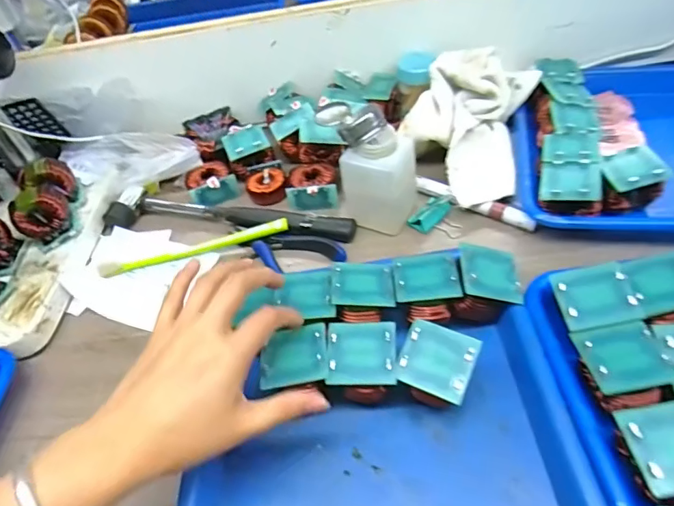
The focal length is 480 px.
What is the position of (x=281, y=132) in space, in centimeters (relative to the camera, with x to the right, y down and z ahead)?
(-6.1, -13.2, 52.6)

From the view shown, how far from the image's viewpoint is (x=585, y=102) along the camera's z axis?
476 millimetres

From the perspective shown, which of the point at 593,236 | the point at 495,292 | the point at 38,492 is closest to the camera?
the point at 38,492

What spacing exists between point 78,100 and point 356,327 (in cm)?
46.8

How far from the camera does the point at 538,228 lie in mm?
441

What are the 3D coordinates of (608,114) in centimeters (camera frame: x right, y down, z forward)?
(30.0, -15.3, 53.1)

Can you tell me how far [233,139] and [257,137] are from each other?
0.090 ft

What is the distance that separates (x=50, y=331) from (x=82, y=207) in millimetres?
146

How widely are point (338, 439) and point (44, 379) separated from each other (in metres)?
0.264

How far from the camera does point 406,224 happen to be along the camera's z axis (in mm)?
465

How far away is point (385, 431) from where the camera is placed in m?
0.335

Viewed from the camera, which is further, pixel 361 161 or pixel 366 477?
pixel 361 161

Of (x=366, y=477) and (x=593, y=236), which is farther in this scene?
(x=593, y=236)

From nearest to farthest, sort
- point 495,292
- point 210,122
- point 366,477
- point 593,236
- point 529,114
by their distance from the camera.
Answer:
point 366,477
point 495,292
point 593,236
point 529,114
point 210,122

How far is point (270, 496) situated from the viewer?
31.7 cm

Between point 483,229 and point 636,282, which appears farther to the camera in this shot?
point 483,229

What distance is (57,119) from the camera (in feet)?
1.954

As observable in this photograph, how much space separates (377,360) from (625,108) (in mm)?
421

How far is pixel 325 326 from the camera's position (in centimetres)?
34.6

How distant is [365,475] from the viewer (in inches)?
12.51

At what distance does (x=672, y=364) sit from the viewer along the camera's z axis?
0.289 meters

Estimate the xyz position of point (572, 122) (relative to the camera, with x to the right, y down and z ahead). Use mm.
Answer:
(227, -126, 464)

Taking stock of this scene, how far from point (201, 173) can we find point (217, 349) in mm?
311
